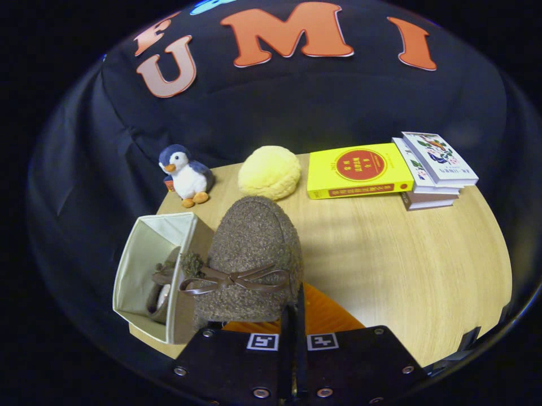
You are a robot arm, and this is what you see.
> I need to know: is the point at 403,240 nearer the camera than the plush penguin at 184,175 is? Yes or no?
yes
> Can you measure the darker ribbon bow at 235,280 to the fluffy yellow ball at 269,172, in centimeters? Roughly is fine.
34 cm
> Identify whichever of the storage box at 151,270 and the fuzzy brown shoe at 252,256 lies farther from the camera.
the storage box
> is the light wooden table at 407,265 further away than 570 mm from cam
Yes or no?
no
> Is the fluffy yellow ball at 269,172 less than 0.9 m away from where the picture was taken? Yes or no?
yes
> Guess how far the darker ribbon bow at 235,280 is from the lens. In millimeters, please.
108 mm
